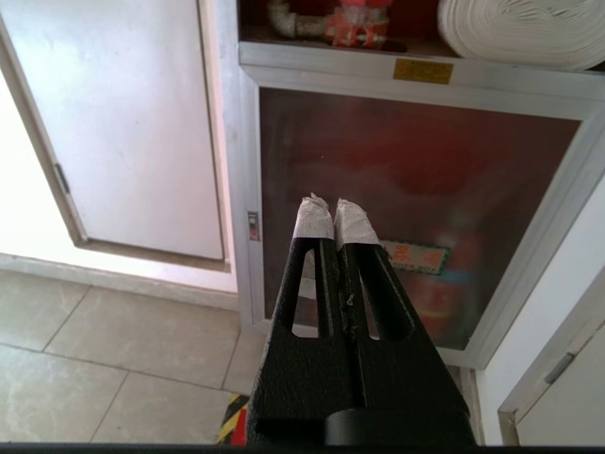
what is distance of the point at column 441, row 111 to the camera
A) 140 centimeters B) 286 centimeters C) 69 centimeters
C
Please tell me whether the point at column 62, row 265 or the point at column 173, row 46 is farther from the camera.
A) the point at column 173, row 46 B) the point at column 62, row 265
B
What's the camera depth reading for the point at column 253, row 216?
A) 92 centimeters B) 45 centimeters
A
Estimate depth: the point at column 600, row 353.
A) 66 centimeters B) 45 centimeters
A
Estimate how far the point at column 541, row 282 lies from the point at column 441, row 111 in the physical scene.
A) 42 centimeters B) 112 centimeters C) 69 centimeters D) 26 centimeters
A
